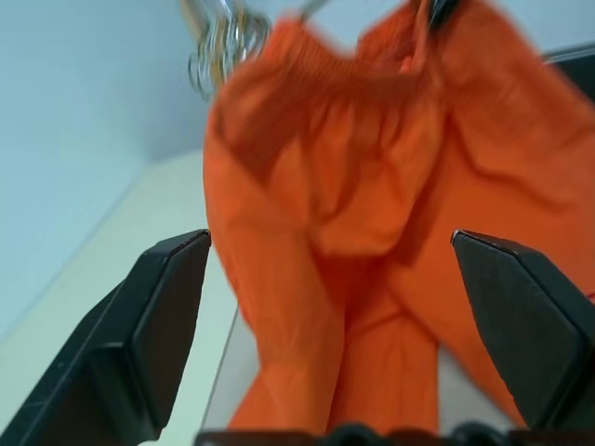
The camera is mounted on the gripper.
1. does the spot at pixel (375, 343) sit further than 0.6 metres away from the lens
Nope.
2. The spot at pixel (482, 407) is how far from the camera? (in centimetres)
23.8 centimetres, roughly.
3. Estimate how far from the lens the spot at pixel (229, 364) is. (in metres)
Roughly 0.342 metres.
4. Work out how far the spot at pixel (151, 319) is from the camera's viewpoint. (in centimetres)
Its depth is about 6.6 centimetres.
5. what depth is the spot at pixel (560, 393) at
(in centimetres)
6.6 centimetres, roughly.
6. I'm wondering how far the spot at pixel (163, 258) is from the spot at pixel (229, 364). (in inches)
approx 11.6 inches
